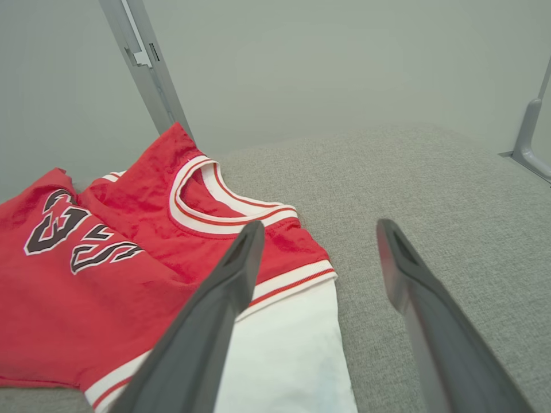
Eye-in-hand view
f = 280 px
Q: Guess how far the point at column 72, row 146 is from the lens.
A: 728 mm
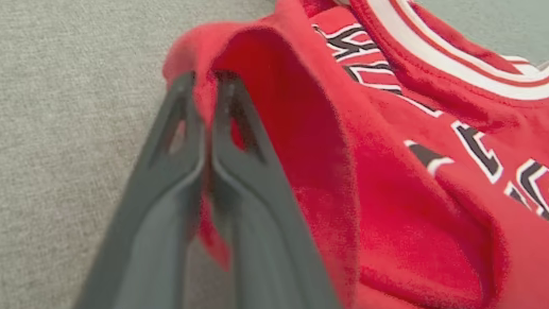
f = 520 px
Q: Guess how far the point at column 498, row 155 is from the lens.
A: 247 mm
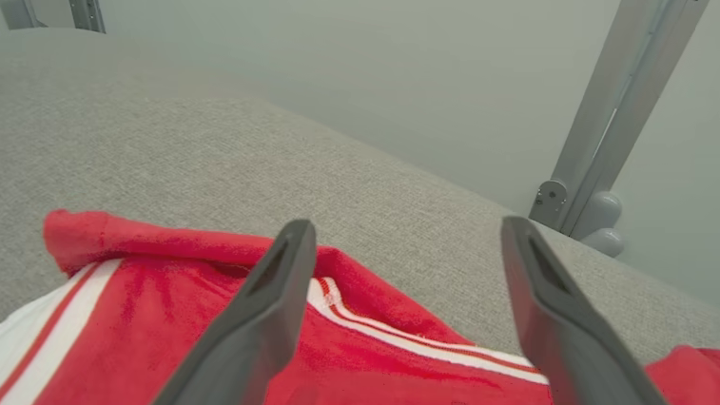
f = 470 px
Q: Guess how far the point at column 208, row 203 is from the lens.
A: 280 mm
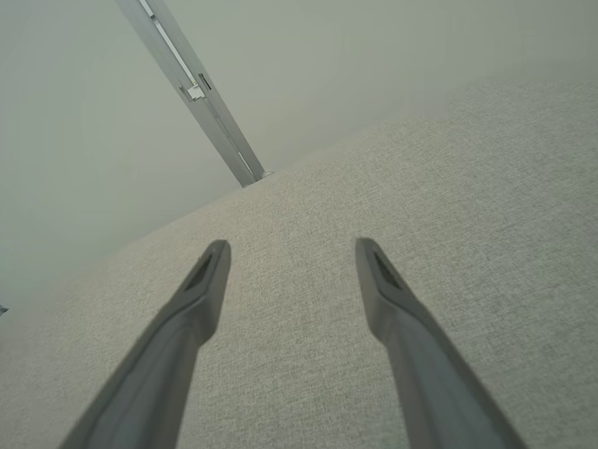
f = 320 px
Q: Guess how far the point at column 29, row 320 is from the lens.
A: 455 mm
